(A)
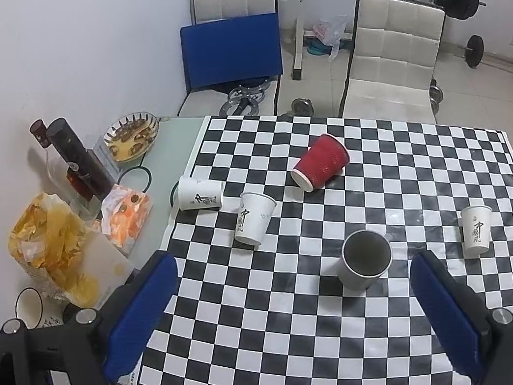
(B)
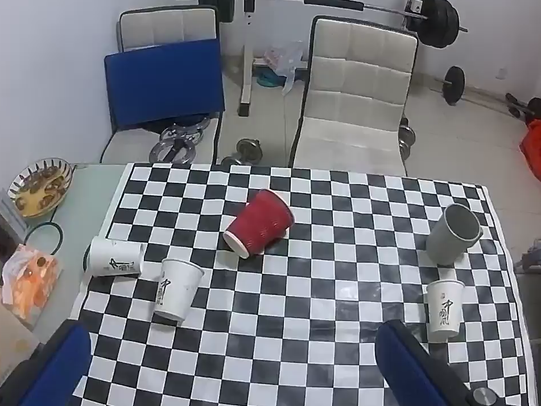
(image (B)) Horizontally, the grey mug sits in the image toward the right.
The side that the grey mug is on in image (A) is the right.
